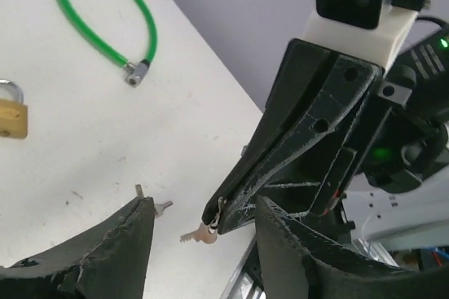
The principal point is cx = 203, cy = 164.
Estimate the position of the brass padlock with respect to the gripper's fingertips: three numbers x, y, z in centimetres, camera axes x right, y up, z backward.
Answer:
[-21.9, 7.0, -19.6]
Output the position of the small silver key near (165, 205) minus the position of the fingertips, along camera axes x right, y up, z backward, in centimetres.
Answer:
[-5.3, -4.0, -30.2]
